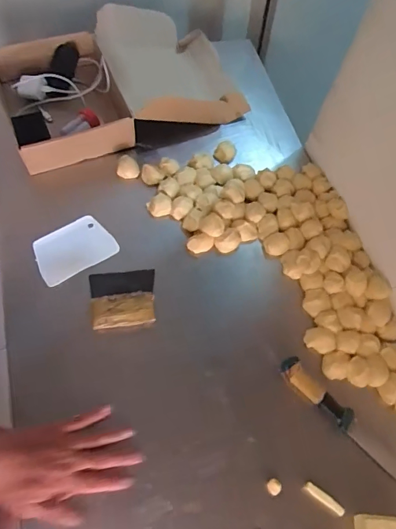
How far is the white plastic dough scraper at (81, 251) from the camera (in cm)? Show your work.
Edge pixels: (39, 272), (111, 235)
Actual size ≈ 13.8 cm
Size in pixels = √((111 - 39)² + (272 - 235)²) = 81 px
Focal length ≈ 410 px
Distance from the camera = focal length · actual size / size in pixels = 410 · 13.8 / 81 = 69.9 cm
